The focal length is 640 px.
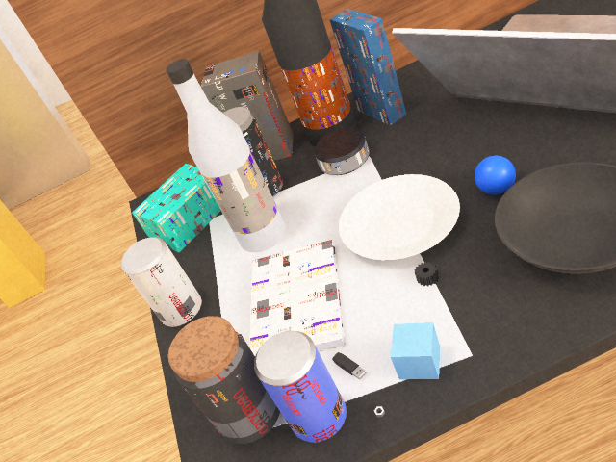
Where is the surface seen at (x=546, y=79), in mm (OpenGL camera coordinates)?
(326, 208, -888)

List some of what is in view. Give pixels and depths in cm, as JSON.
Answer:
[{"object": "box", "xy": [369, 64], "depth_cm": 100.8}, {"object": "bottle", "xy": [227, 166], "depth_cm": 84.3}, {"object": "can", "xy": [300, 385], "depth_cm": 62.4}]

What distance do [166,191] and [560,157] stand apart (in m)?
0.60

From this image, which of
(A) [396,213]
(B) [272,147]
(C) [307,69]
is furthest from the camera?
(B) [272,147]

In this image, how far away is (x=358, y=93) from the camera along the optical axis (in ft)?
3.60

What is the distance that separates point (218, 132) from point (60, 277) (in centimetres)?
164.0

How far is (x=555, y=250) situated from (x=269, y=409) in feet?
1.28

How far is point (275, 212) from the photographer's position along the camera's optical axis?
0.94 meters

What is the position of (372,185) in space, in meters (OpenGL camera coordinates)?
(0.094, 0.068, -0.947)

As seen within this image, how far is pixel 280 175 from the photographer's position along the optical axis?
107.3 centimetres

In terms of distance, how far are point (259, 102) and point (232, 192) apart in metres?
0.22

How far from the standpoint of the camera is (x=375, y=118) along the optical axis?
1.10 metres

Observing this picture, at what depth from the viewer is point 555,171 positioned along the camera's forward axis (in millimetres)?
822

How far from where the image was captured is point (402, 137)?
3.419 ft

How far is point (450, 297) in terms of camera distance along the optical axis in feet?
2.56

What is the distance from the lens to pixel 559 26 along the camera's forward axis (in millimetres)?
1104

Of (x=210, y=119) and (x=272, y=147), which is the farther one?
(x=272, y=147)

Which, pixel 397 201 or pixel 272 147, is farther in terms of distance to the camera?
pixel 272 147
